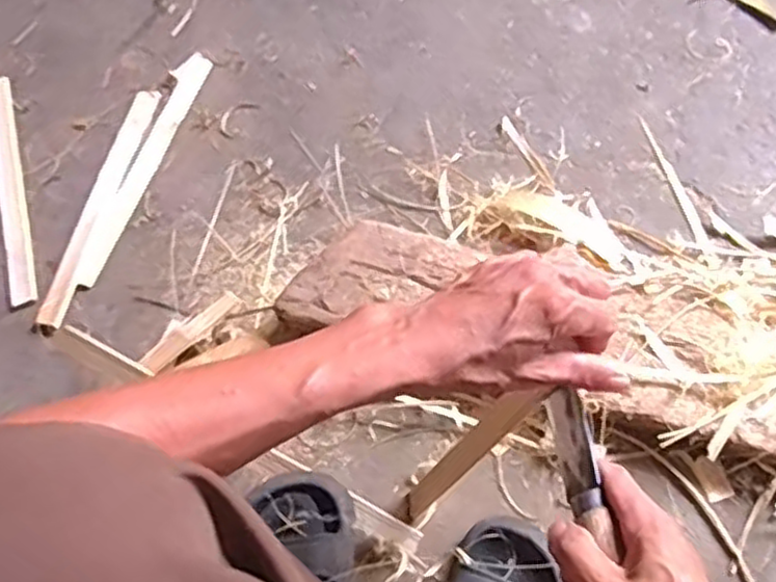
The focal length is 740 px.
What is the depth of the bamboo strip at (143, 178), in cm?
82.2
